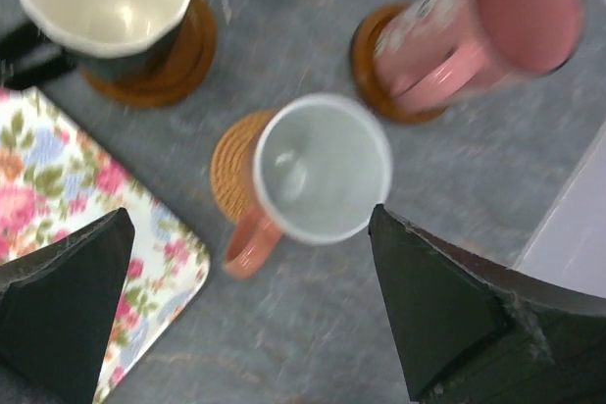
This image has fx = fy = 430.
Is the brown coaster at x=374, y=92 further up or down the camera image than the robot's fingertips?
Up.
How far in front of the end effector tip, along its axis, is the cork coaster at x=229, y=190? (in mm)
Roughly 114 mm.
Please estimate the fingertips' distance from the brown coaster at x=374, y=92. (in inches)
Roughly 9.8 in.
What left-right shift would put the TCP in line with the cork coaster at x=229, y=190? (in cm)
Left by 1.8 cm.
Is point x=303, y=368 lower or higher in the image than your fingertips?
Lower.
